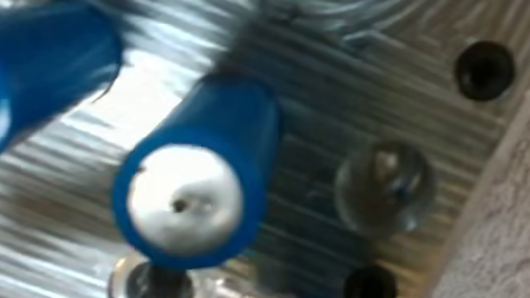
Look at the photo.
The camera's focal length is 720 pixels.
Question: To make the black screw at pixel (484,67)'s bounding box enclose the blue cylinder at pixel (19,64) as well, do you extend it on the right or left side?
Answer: Left.

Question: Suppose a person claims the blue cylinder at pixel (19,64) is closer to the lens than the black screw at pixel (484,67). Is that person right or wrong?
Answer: Right.

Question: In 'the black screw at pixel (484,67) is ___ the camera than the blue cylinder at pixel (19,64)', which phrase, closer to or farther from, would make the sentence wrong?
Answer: Closer to.

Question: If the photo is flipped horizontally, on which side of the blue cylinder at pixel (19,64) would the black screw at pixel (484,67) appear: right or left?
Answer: Left.

